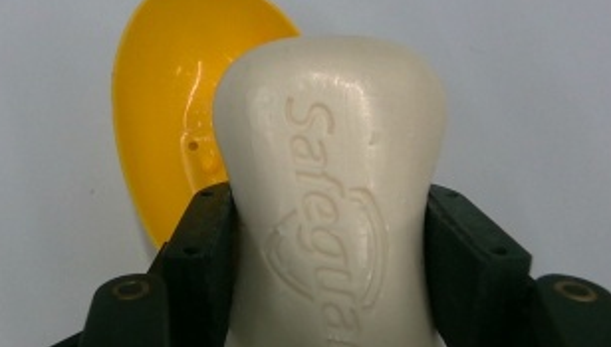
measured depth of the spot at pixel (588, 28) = 0.24 metres
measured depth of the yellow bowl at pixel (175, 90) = 0.16 metres
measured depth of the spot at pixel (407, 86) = 0.09 metres
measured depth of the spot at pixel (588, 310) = 0.06 metres
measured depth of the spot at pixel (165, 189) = 0.15 metres
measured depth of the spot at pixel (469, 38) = 0.23 metres
